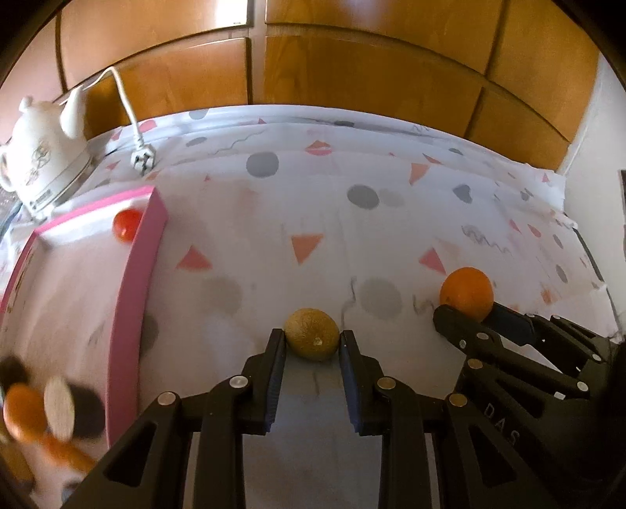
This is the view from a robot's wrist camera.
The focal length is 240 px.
Input: Pixel (163, 278) vs pixel (123, 174), which is nearer the lens?
Output: pixel (163, 278)
Input: Pixel (207, 412) vs pixel (350, 398), which is nearer the lens?
Output: pixel (207, 412)
Input: Pixel (285, 444) vs pixel (286, 368), which is nearer the lens?
Output: pixel (285, 444)
Input: How far from the camera would you say pixel (415, 174) is? I need it in mm.
Output: 226
Input: dist pixel (123, 174) to pixel (285, 444)? I need it in mm.
Output: 330
Input: Pixel (163, 278) to pixel (350, 398), how far? I need it in mm.
Output: 136
